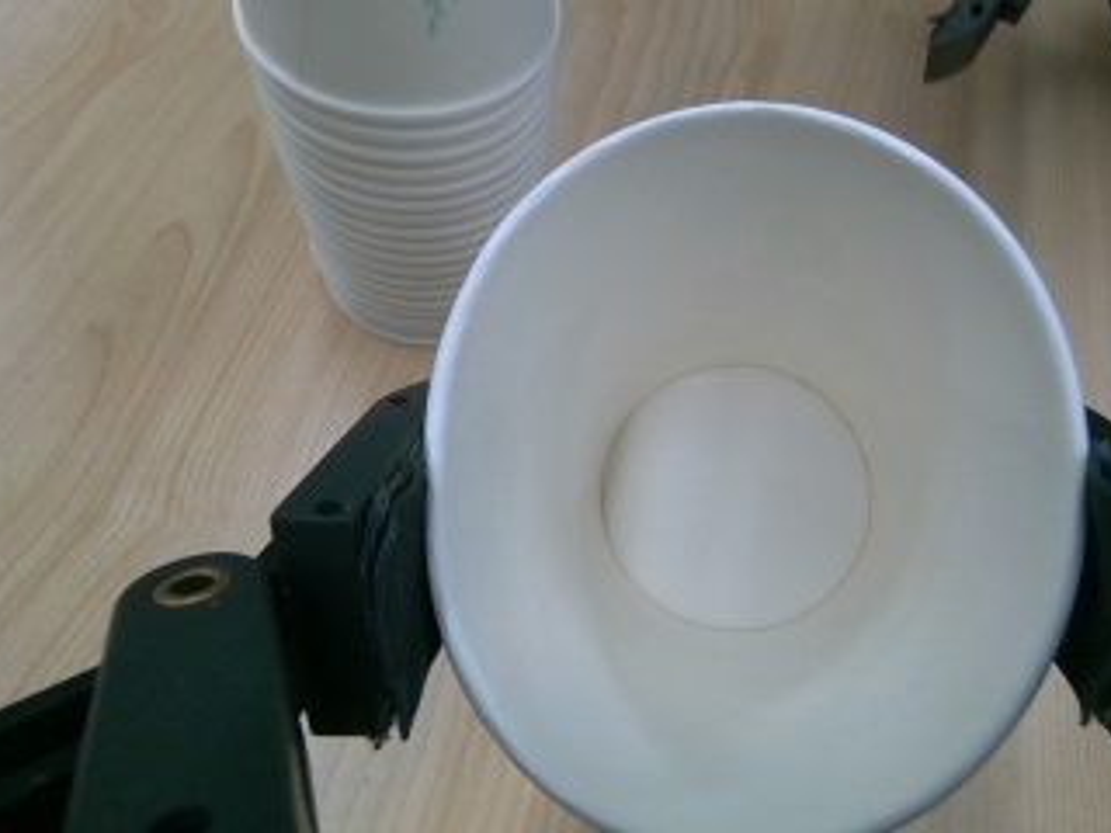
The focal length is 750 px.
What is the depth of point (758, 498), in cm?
12.3
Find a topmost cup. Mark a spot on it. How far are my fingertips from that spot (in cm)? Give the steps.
Where the fingertips would meet: at (710, 459), depth ≈ 11.2 cm
Topmost cup: at (390, 60), depth ≈ 14.9 cm
Forward = object depth − fingertip depth = 14.9 − 11.2 = 3.7 cm
Right of the fingertips ≈ -6.0 cm
Down from the fingertips ≈ -7.7 cm
Straight-line distance = √(forward² + right² + down²) = √(3.7² + (-6.0)² + (-7.7)²) = 10.4 cm
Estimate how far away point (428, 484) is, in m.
0.080
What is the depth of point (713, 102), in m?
0.315
